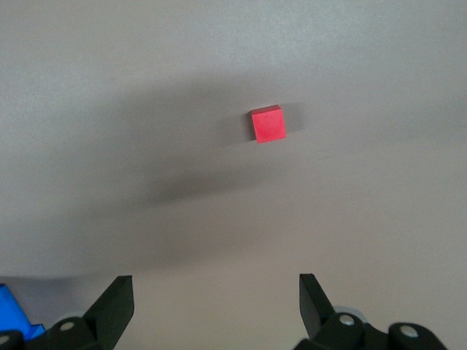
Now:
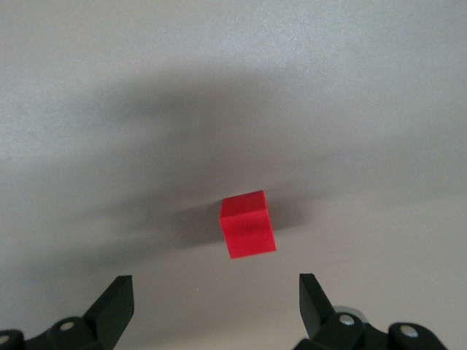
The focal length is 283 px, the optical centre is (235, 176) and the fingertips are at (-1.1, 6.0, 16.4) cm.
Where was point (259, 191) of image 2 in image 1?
[275, 105]
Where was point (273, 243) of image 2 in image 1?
[284, 133]
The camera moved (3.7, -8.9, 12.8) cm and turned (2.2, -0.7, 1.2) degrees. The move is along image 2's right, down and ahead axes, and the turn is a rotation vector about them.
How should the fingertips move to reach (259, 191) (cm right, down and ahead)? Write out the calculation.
Match in image 1: (275, 105)
Lens distortion: small
Without the rotation = (275, 105) rotated by (-2.2, 0.7, -1.2) degrees = (277, 115)
Parallax in y = 115 - 191 = -76 px
Pixels from centre = 115 - 176 = -61 px
Depth = (focal length × move down - pixels from centre × move ahead) / parallax = (283 × (-8.9) - (-61) × 12.8) / (-76) = (-2518.7 - (-780.8)) / (-76) = -1737.9 / (-76) = 22.9 cm
Right of the camera = (x - centre x) × depth / focal length = (259 - 235) × 22.9 / 283 = 1.9 cm
Down from the camera = (y - centre y) × depth / focal length = (191 - 176) × 22.9 / 283 = 1.2 cm
From the fingertips = (right, down, depth) - fingertips = (1.9, 1.2, 22.9) - (-1.1, 6.0, 16.4) = (3.0, -4.8, 6.5) cm
Between the fingers? no
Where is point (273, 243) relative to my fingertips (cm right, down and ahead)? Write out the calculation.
Match in image 1: (284, 133)
Lens distortion: small
Without the rotation = (284, 133) rotated by (-2.2, 0.7, -1.2) degrees = (287, 143)
Parallax in y = 143 - 243 = -100 px
Pixels from centre = 143 - 176 = -33 px
Depth = (focal length × move down - pixels from centre × move ahead) / parallax = (283 × (-8.9) - (-33) × 12.8) / (-100) = (-2518.7 - (-422.4)) / (-100) = -2096.3 / (-100) = 21.0 cm
Right of the camera = (x - centre x) × depth / focal length = (273 - 235) × 21.0 / 283 = 2.8 cm
Down from the camera = (y - centre y) × depth / focal length = (243 - 176) × 21.0 / 283 = 5.0 cm
From the fingertips = (right, down, depth) - fingertips = (2.8, 5.0, 21.0) - (-1.1, 6.0, 16.4) = (3.9, -1.0, 4.6) cm
Between the fingers? no
